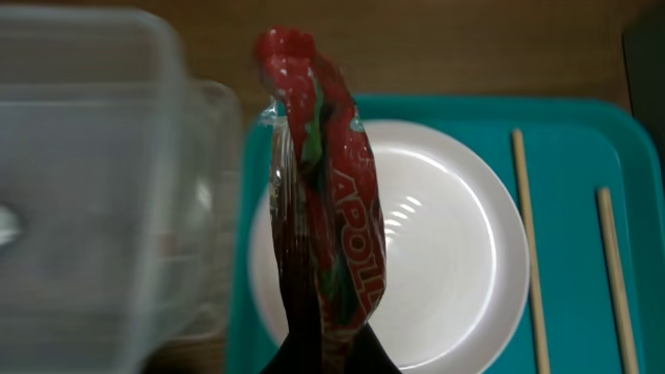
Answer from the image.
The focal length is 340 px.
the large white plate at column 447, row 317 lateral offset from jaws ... right 0.080 meters
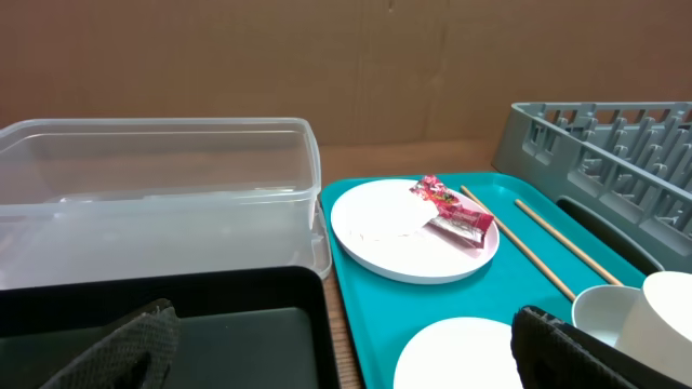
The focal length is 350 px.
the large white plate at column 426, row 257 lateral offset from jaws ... right 0.084 meters
